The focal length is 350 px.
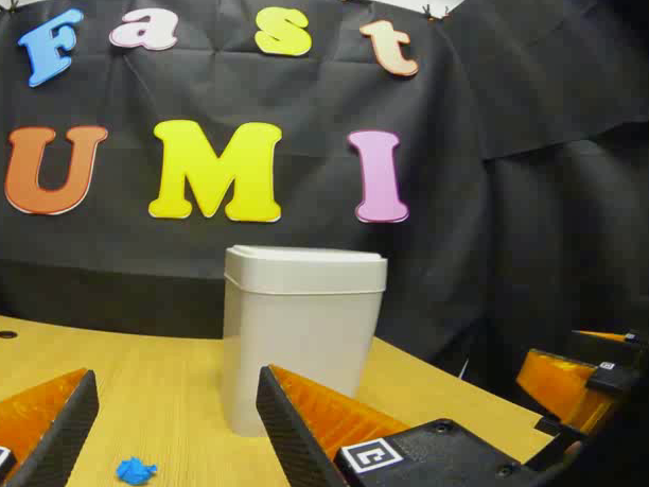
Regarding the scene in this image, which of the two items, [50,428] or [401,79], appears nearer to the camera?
[50,428]

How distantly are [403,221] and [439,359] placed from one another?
468 mm

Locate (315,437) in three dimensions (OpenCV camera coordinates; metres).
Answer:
(0.004, 0.072, 0.098)

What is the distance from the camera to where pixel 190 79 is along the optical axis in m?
0.768

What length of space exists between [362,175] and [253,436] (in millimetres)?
760

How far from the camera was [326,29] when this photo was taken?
3.053 feet

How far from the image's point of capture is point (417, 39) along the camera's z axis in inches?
40.69

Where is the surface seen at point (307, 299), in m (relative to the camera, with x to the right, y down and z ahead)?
(-0.016, 0.067, 0.357)

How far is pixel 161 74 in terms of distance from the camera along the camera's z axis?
73.7 cm

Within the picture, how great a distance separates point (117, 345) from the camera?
586mm

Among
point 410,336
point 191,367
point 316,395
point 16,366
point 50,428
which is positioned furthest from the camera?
point 410,336

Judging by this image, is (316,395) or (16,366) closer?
(316,395)

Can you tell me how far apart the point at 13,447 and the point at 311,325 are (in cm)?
32.2

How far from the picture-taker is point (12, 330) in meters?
0.471

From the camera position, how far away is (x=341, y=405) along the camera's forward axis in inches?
4.72

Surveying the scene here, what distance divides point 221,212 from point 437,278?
2.112 feet

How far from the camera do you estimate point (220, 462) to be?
0.989ft

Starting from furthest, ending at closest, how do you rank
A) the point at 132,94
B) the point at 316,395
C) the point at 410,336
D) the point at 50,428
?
1. the point at 410,336
2. the point at 132,94
3. the point at 316,395
4. the point at 50,428

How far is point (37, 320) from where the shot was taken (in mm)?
589

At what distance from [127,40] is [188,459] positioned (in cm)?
110.8

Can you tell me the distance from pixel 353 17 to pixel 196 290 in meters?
1.152

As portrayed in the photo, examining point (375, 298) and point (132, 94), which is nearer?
point (375, 298)

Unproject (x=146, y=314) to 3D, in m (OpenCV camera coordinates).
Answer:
(-0.407, 0.199, 0.703)
